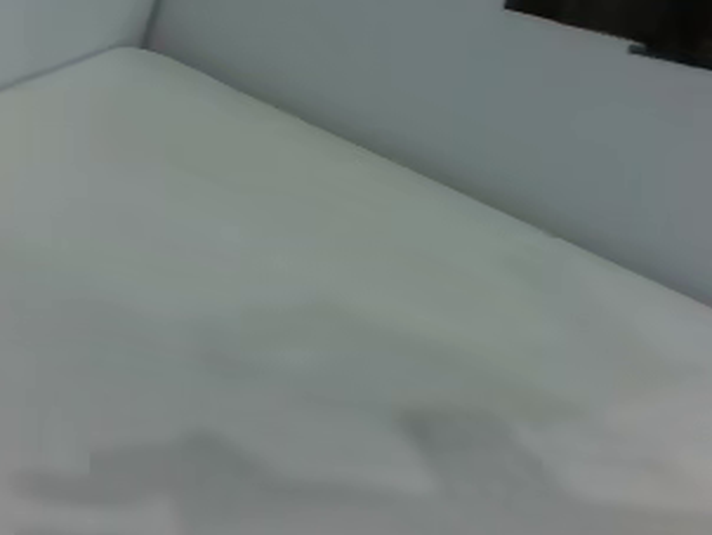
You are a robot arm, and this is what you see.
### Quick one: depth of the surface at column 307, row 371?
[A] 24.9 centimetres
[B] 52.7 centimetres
B

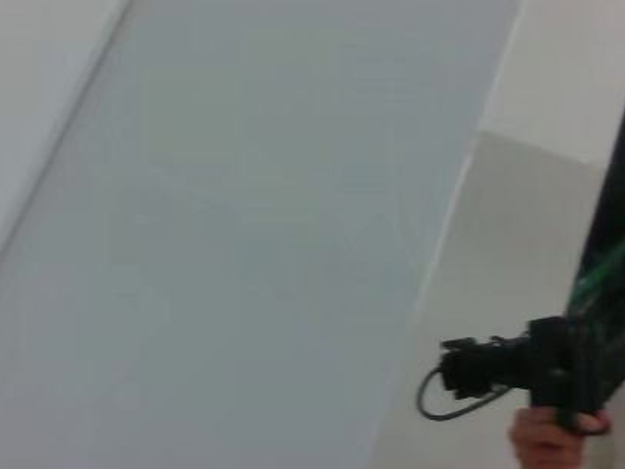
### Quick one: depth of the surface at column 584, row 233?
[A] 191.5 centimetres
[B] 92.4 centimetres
A

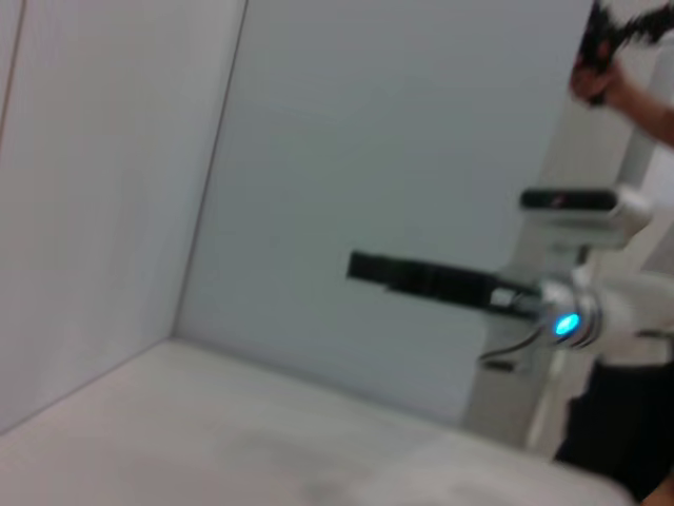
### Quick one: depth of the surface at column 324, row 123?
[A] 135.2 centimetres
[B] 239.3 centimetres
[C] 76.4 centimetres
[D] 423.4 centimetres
C

